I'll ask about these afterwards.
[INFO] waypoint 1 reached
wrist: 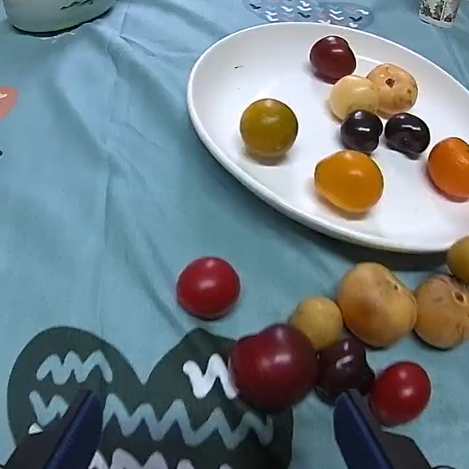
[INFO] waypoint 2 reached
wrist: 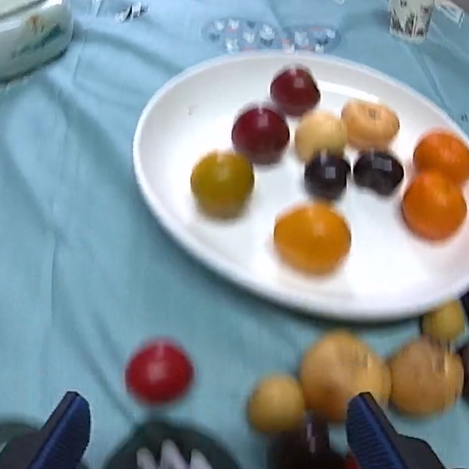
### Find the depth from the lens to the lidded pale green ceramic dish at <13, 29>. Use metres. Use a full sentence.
By my estimate, the lidded pale green ceramic dish at <13, 29> is 0.310 m from the camera.

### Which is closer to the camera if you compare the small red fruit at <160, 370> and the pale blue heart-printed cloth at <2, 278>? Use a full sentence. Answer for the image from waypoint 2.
Depth-wise, of the small red fruit at <160, 370> and the pale blue heart-printed cloth at <2, 278>, the nearer is the small red fruit.

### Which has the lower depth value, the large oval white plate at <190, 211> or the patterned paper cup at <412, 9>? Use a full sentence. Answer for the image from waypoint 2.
Measured from the camera, the closer of the large oval white plate at <190, 211> and the patterned paper cup at <412, 9> is the large oval white plate.

